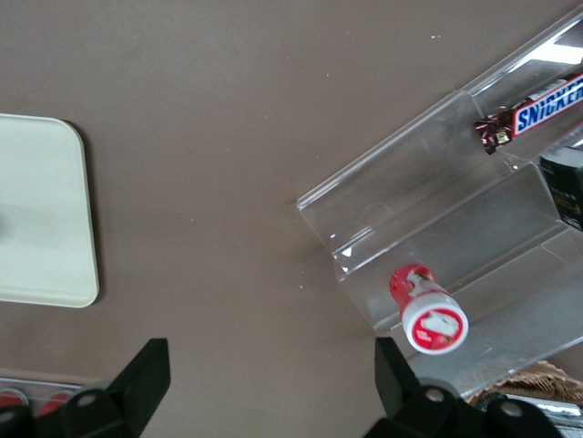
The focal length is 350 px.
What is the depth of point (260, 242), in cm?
47.4
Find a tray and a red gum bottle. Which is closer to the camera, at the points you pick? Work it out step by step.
Tray: pixel (46, 229), depth ≈ 47.9 cm
Red gum bottle: pixel (428, 309), depth ≈ 30.2 cm
Depths: 30.2 < 47.9
Closer: red gum bottle
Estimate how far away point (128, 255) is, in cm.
48.8
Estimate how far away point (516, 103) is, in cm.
36.9
